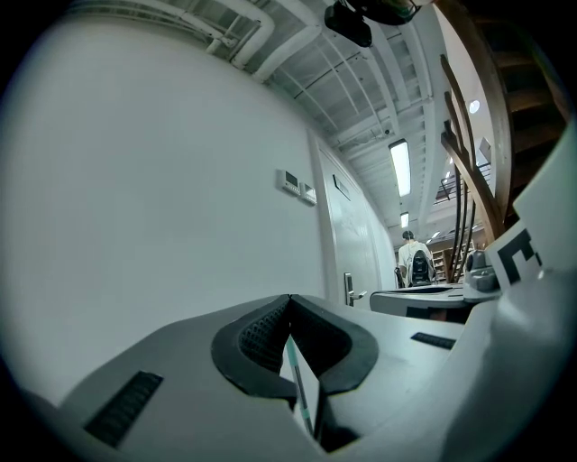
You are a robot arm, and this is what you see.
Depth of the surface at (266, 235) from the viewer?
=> 37.0 cm.
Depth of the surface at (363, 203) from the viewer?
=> 156.5 cm.
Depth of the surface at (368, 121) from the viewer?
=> 93.6 cm.
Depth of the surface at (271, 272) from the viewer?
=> 34.9 cm.
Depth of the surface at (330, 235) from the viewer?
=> 59.8 cm.
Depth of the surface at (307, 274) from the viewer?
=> 45.3 cm.
